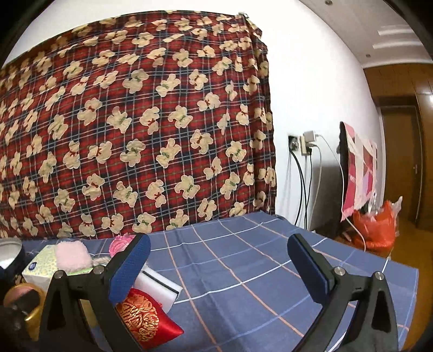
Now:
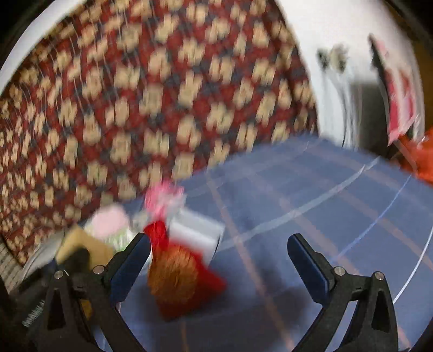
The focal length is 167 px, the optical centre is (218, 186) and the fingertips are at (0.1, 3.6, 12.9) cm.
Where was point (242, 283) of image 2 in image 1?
[194, 332]
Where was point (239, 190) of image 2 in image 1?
[194, 254]
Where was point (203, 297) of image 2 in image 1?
[162, 338]
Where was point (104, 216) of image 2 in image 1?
[68, 246]
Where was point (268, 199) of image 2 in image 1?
[220, 265]
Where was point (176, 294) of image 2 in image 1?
[139, 332]
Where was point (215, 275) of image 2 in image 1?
[173, 322]
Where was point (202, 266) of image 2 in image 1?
[162, 313]
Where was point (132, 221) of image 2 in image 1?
[92, 261]
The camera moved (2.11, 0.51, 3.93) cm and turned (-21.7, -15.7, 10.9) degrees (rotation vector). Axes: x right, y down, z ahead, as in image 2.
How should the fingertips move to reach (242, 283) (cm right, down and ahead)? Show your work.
Match in image 1: (194, 332)
Lens distortion: too large to triangulate
Estimated depth: about 15.7 cm
Right of the camera: about 2.6 cm
Down from the camera: about 10.4 cm
Offset = (right, down, depth) - fingertips = (2.6, 10.4, 15.7) - (0.1, 3.6, 12.9) = (2.5, 6.8, 2.8) cm
Between the fingers? no
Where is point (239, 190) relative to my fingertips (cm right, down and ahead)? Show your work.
Match in image 1: (194, 254)
Lens distortion: small
With the camera's turn undone = (194, 254) rotated by (21.7, 15.7, -10.9) degrees = (247, 186)
Disparity in x = 247 - 239 = 8 px, too small to triangulate
Estimated depth: about 32.5 cm
Right of the camera = (x - centre x) * depth / focal length = (239 - 218) * 32.5 / 167 = 4.1 cm
Down from the camera = (y - centre y) * depth / focal length = (190 - 186) * 32.5 / 167 = 0.8 cm
Offset = (right, down, depth) - fingertips = (4.1, 0.8, 32.5) - (0.1, 3.6, 12.9) = (4.0, -2.8, 19.6) cm
Between the fingers? no
